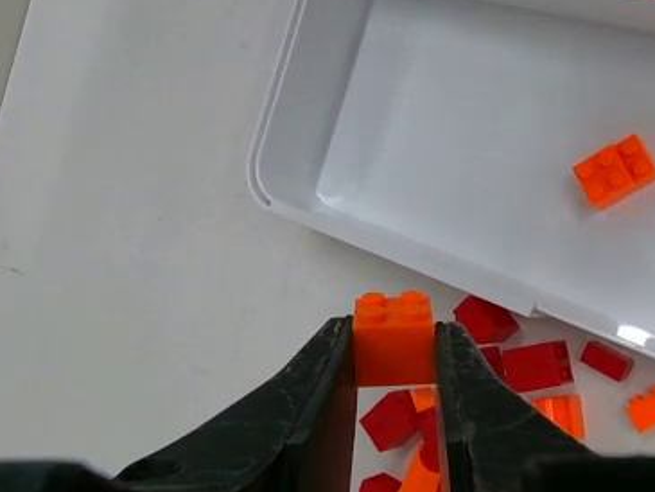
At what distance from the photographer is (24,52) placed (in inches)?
18.72

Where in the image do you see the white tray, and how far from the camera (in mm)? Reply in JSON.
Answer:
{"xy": [462, 115], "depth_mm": 276}

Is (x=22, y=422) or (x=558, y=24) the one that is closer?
(x=558, y=24)

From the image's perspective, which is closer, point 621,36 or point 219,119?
point 621,36

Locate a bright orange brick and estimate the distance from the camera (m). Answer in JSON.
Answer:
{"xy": [393, 334], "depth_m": 0.139}

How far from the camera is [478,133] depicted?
0.889 ft

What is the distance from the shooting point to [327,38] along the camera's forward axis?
0.30 metres

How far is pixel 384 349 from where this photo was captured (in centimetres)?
14.0

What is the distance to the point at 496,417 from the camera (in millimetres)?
89

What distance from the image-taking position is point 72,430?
417 mm

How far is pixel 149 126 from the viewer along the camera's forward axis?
1.305ft

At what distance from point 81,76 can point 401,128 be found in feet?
0.76

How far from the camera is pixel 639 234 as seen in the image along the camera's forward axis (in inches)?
9.10

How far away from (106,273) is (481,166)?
0.768ft

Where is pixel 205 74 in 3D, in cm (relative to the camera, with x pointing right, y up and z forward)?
(-6.2, 8.8, 37.5)

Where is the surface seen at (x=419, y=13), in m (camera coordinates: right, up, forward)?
(0.038, 0.097, 0.291)

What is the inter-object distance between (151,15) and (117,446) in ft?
0.77

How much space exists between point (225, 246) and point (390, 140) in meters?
0.11

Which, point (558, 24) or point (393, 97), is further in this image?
point (393, 97)
